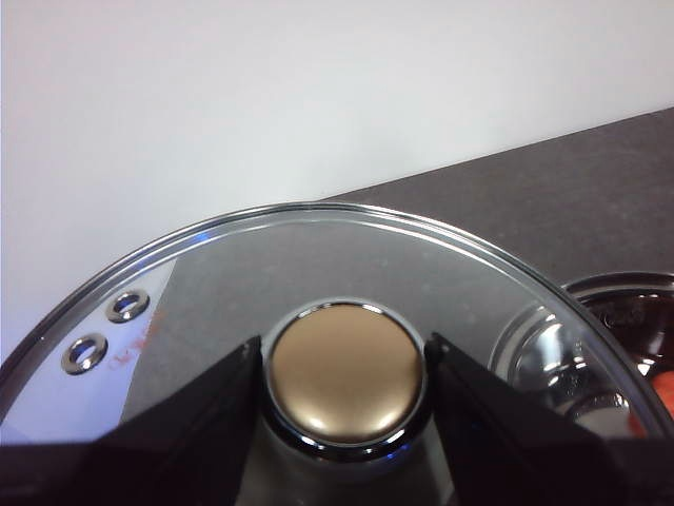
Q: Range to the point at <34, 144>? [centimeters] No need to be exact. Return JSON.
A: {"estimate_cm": 74}
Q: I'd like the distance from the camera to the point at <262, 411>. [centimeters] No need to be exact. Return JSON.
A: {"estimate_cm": 11}
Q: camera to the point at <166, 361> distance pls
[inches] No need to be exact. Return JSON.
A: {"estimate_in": 7}
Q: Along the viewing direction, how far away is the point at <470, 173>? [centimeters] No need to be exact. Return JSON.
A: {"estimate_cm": 84}
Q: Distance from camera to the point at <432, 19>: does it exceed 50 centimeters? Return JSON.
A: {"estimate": true}
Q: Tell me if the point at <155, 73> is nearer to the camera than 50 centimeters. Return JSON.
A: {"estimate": false}
